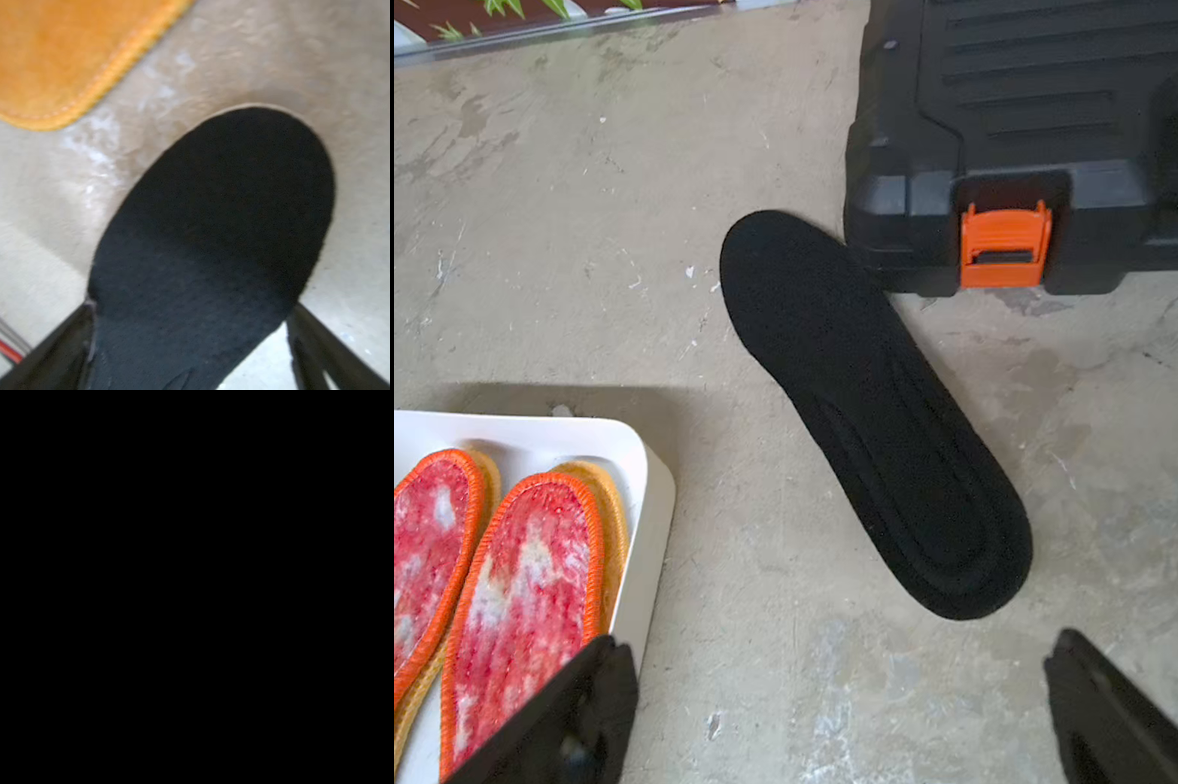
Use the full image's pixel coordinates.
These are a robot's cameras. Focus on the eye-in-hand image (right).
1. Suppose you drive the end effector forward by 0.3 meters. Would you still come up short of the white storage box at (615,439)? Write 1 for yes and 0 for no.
0
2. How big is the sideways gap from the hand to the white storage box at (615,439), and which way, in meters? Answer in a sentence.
Taken left-right from the claw, the white storage box at (615,439) is located 0.110 meters left.
